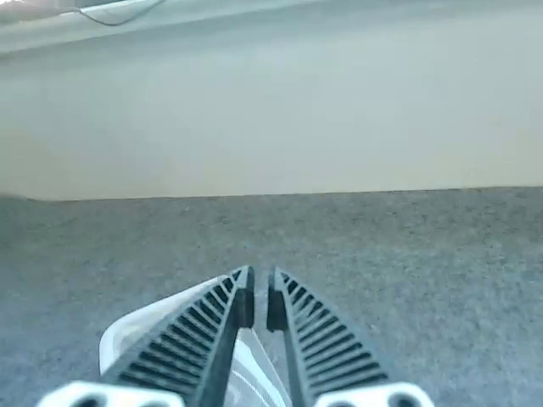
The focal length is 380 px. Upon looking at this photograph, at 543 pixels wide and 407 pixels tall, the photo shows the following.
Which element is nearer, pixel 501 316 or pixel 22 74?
pixel 501 316

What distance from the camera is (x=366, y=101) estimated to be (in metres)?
0.447

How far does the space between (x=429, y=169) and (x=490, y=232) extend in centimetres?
11.2

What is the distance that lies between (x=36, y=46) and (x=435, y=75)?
47.4 cm

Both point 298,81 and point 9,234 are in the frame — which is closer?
point 298,81

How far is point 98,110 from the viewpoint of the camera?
0.523m

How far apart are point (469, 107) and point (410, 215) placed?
0.448 ft

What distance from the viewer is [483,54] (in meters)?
0.397

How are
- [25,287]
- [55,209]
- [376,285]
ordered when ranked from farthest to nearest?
1. [55,209]
2. [25,287]
3. [376,285]

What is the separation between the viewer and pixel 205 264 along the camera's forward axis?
0.428 metres

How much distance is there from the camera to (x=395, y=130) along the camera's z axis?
459 mm

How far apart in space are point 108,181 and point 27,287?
0.194 m

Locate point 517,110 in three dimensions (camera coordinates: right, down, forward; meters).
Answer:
(0.257, -0.102, 0.419)

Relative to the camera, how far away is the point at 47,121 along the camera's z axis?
0.549 m

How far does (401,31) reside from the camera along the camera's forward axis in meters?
0.398

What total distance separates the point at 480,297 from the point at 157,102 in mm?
429

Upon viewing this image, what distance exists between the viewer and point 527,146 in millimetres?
436

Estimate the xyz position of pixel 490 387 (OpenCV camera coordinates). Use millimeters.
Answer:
(142, 125, 260)

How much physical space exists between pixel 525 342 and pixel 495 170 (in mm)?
238

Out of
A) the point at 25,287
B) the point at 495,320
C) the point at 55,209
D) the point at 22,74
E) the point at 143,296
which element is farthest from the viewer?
the point at 55,209

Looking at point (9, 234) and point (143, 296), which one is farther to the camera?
point (9, 234)

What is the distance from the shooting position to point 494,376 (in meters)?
0.266

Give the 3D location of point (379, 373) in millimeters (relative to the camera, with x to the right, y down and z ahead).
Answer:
(21, 37, 84)
